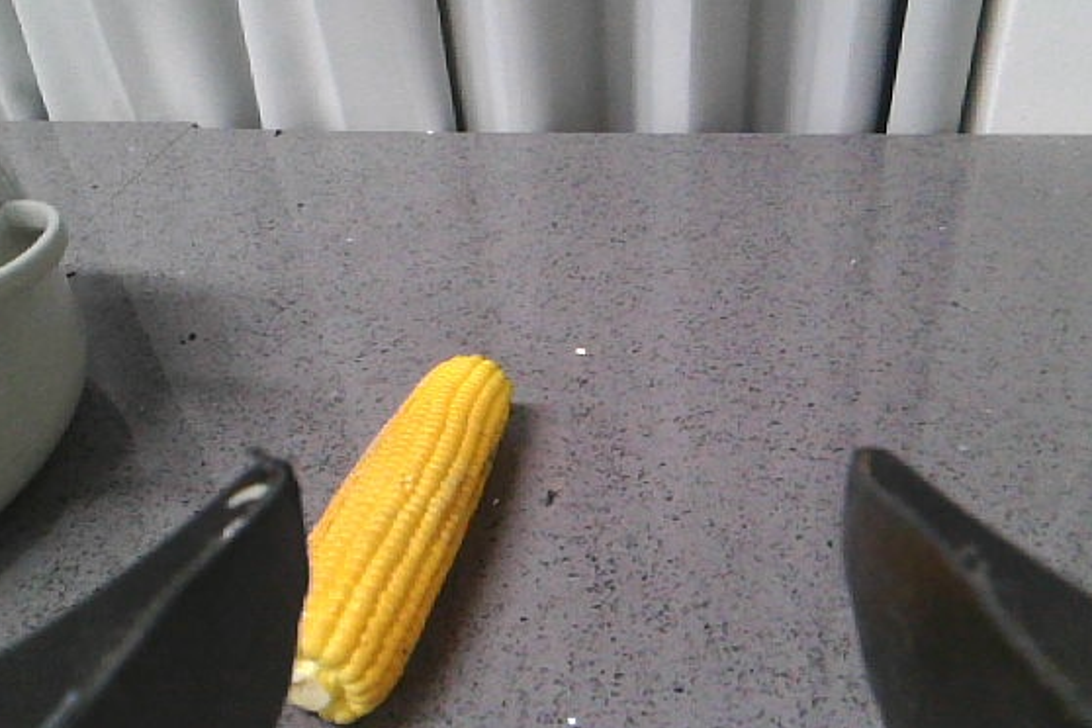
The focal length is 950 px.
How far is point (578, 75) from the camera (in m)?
0.70
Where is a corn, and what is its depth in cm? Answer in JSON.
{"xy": [404, 531], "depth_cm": 32.8}
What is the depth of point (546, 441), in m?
0.42
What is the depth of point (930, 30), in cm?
63.3
